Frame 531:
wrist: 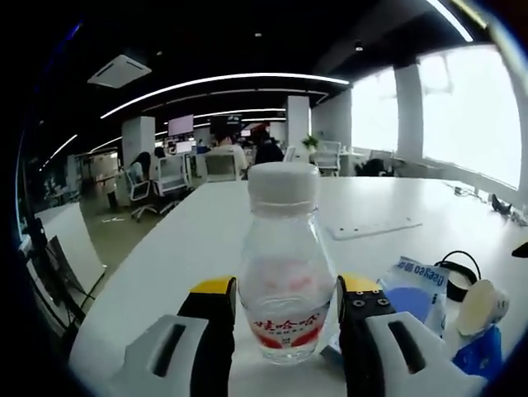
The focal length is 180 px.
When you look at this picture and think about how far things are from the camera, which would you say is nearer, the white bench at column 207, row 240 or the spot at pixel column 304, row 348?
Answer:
The spot at pixel column 304, row 348.
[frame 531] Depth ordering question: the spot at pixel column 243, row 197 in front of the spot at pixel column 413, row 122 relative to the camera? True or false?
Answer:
True.
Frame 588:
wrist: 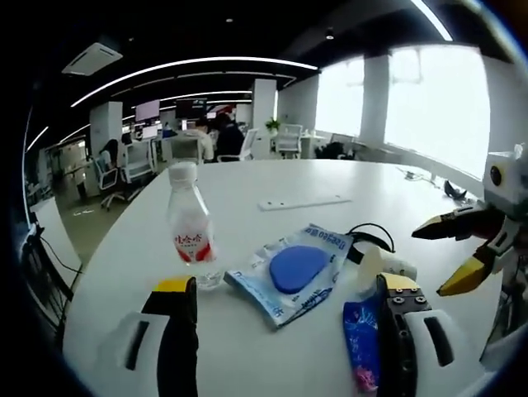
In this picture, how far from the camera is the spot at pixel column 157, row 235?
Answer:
0.313 metres.
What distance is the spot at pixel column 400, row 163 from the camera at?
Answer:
2.039 metres.
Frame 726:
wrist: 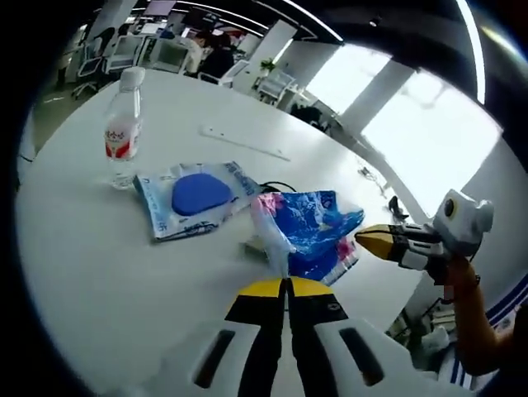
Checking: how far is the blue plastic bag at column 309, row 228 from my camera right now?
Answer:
0.166 metres.
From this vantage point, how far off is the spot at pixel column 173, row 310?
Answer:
0.146 metres.
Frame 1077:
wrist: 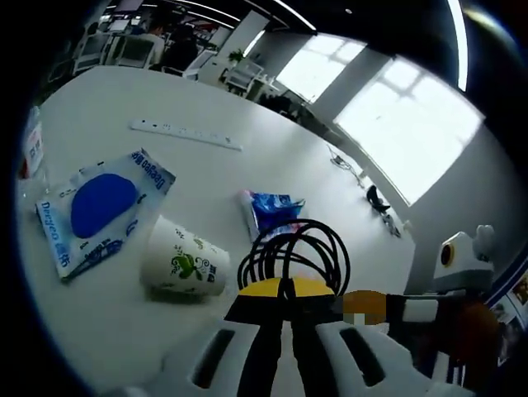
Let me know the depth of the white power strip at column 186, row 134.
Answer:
0.334 metres.
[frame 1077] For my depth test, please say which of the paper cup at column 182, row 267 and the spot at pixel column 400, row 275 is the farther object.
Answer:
The spot at pixel column 400, row 275.
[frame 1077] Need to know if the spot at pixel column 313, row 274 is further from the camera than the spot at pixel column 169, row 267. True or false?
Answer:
True.
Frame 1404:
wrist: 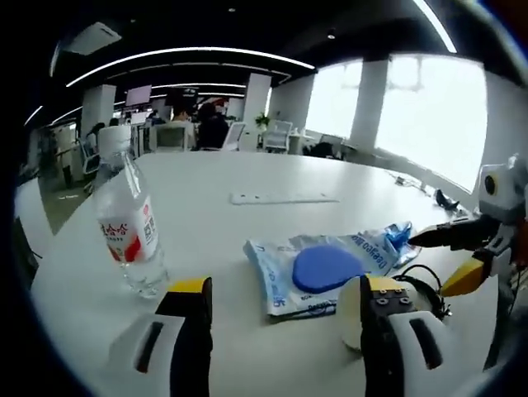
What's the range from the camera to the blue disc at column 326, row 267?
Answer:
0.225 metres.
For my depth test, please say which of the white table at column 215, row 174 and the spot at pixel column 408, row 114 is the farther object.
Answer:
The spot at pixel column 408, row 114.
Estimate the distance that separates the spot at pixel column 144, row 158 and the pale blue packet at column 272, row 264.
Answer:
0.808 metres.
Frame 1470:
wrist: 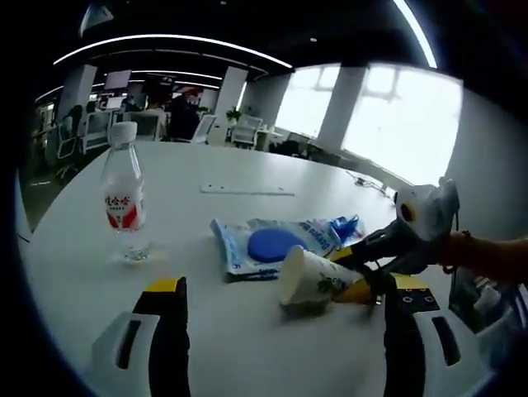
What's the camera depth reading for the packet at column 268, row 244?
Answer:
0.286 metres.
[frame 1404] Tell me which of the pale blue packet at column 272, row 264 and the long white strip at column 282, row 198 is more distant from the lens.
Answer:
The long white strip.
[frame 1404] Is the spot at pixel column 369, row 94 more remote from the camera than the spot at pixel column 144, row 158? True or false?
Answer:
True.
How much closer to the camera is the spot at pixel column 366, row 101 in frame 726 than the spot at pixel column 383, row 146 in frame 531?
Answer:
0.522 metres.
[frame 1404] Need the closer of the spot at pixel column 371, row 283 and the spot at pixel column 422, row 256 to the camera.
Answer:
The spot at pixel column 371, row 283.
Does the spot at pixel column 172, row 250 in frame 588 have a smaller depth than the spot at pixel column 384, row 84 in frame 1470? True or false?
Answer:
True.
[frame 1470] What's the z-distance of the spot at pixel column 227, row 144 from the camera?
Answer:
2.965 metres.
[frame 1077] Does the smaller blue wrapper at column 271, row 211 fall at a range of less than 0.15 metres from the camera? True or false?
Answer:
False.
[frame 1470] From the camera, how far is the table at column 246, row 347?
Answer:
0.134 metres.
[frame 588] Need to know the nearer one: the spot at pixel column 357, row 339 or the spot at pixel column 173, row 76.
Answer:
The spot at pixel column 357, row 339.
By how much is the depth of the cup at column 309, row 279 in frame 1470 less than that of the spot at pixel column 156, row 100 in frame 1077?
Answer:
0.166 metres.
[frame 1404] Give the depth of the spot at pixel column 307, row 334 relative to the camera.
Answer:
0.142 metres.
